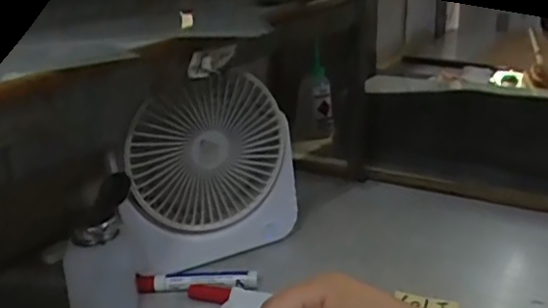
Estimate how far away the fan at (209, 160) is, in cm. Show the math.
Endpoints: (210, 76), (210, 262)
Physical size ≈ 18.5 cm
Size in the image = 262 − 76 = 186 px
Focal length ≈ 580 px
Distance = focal length × physical size ÷ size in the image = 580 × 18.5 ÷ 186 = 57.7 cm
